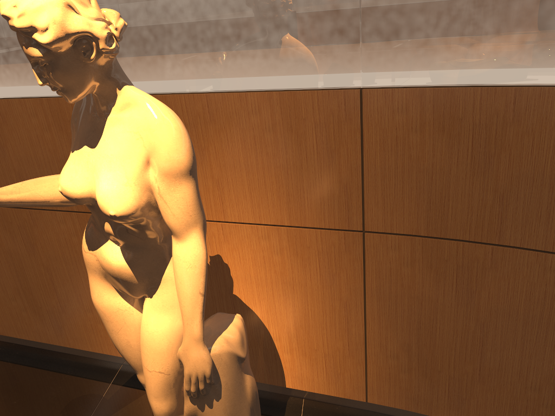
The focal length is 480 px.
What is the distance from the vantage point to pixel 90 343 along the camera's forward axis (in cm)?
253

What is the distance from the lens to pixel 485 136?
1456mm

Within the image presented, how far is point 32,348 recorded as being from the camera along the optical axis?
2.79 meters

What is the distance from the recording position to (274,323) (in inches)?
81.2

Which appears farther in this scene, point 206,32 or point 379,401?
point 379,401

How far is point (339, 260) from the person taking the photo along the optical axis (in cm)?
183

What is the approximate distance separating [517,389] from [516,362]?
119mm

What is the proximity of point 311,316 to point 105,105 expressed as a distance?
4.04 ft

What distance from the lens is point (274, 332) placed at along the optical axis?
2083mm

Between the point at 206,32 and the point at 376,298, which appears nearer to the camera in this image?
the point at 206,32

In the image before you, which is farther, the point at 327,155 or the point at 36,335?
the point at 36,335

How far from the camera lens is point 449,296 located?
5.66 feet

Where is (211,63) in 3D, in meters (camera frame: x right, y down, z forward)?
(-0.23, -0.50, 1.67)

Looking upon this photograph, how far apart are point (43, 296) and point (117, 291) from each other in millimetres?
1299

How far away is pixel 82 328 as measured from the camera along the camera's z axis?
250 cm

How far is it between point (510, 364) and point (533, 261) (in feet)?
1.42

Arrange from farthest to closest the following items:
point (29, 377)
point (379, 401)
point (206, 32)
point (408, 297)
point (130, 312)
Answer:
point (29, 377)
point (379, 401)
point (408, 297)
point (206, 32)
point (130, 312)

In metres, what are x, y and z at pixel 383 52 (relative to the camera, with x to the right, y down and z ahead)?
(0.32, -0.48, 1.47)

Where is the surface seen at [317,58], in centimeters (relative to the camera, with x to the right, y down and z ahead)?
(13, -48, 155)

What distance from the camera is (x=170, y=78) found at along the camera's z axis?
5.73 feet

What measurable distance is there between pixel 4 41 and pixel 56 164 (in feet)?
1.71

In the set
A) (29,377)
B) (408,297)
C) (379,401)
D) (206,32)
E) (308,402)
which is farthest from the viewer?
(29,377)

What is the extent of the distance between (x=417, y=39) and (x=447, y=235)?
649 millimetres
